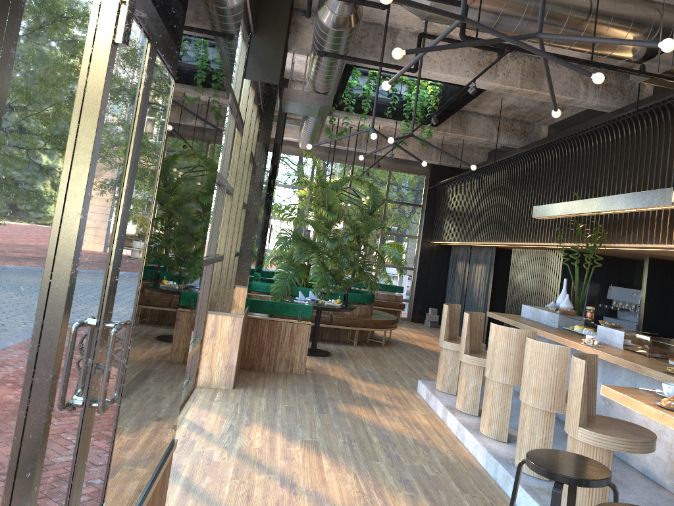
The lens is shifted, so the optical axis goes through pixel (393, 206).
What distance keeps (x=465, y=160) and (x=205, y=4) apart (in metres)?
13.0

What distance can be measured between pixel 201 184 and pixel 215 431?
11.2ft

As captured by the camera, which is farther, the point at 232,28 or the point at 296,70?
the point at 296,70

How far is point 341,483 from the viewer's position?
404cm

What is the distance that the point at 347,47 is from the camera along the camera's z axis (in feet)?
19.0

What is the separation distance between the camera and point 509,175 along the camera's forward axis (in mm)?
10162

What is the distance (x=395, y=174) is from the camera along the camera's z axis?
15.0 m

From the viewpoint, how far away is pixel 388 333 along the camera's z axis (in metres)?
12.0

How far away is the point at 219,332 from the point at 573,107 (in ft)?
22.3

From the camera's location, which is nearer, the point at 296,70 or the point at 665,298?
the point at 665,298

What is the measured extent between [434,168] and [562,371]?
1092 centimetres

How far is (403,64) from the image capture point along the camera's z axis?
7.40 m

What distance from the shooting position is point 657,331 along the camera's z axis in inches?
311

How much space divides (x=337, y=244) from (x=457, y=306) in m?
3.67

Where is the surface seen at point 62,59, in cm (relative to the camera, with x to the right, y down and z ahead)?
(-76, -34, 135)

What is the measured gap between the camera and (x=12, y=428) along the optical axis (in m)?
1.29

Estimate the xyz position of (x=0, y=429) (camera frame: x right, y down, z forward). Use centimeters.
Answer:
(-86, 49, 128)

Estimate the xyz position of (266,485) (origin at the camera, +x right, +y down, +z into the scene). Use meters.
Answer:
(-0.83, 1.84, 3.86)

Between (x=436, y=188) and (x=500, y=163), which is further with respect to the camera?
(x=436, y=188)

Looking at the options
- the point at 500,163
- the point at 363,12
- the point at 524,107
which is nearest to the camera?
the point at 363,12

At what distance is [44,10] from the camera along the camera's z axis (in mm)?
1348

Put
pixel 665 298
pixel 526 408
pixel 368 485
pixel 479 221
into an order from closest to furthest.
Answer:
pixel 368 485 → pixel 526 408 → pixel 665 298 → pixel 479 221

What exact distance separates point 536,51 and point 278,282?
7697mm
